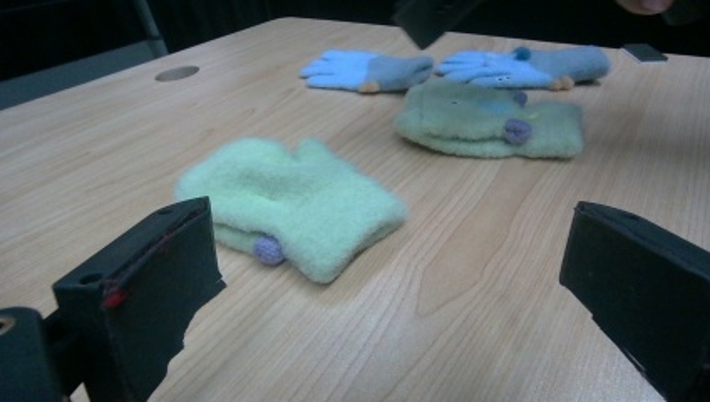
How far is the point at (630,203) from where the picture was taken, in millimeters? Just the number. 186
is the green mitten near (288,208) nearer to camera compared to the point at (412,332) no
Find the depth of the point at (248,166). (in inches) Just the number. 7.8
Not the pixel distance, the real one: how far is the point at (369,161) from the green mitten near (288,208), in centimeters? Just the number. 7.8
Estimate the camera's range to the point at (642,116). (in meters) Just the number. 0.255
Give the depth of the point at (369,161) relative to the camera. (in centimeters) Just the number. 23.7
